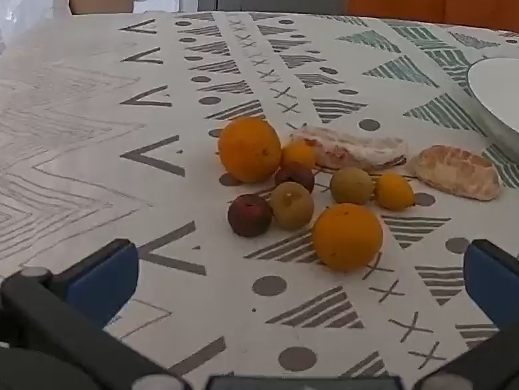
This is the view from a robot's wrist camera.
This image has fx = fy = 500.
**Planning a pinch grasp on the orange located at column 247, row 145: how wide is it?**
4.0 centimeters

**What width must the gripper clear to close on the dark red fruit located at column 247, row 214?**
2.6 centimeters

**What's the camera's distance to the dark red fruit located at column 247, row 214?**
27.9 centimeters

**what depth is the orange located at column 247, row 145 at**
30.9 centimeters

